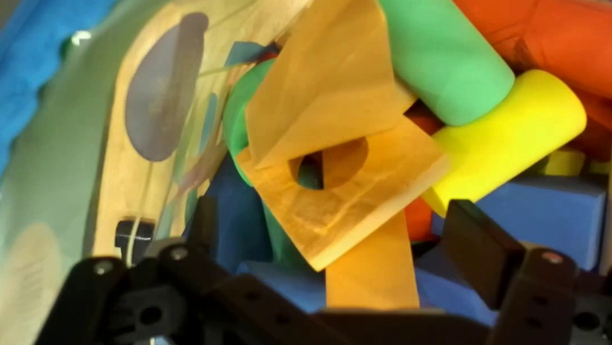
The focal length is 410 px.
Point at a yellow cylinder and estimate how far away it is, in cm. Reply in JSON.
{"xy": [493, 147], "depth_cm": 19.6}
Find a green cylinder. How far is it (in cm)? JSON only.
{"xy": [448, 62], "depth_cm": 18.7}
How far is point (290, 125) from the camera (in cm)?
18.8
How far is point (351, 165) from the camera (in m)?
0.197
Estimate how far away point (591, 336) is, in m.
0.113
